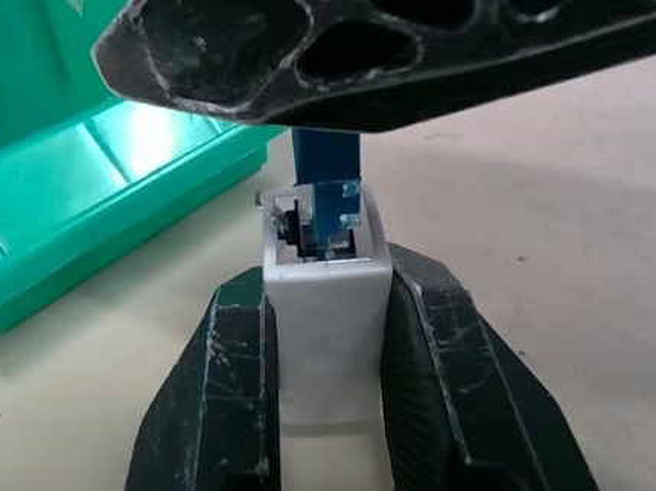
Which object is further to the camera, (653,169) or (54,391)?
(653,169)

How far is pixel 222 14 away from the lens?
0.193 feet

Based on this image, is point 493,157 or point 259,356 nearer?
point 259,356

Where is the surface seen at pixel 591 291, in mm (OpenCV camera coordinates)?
(57, 10, 136)

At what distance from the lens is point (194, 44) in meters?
0.06

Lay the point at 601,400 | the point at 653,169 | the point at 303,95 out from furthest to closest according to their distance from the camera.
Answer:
the point at 653,169
the point at 601,400
the point at 303,95

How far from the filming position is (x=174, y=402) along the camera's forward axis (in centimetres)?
6.4

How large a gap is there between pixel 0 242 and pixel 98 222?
21 mm

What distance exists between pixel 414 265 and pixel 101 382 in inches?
2.90

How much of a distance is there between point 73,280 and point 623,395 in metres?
0.12

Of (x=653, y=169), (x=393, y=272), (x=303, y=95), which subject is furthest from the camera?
(x=653, y=169)

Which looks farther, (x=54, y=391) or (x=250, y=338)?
(x=54, y=391)

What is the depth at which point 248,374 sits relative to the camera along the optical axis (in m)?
0.07

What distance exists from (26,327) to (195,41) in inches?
4.05

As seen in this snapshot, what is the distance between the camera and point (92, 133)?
0.426 ft

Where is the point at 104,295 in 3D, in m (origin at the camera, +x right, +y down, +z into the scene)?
(-0.055, 0.012, 0.143)

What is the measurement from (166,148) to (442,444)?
0.326ft

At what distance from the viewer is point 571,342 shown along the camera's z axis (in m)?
0.12

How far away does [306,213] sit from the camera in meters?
0.08

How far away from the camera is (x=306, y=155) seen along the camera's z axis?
0.252 ft

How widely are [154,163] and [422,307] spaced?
0.272 ft

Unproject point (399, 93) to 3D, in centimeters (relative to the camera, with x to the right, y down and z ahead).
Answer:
(0.7, -1.5, 6.1)

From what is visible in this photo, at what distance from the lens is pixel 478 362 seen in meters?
0.07
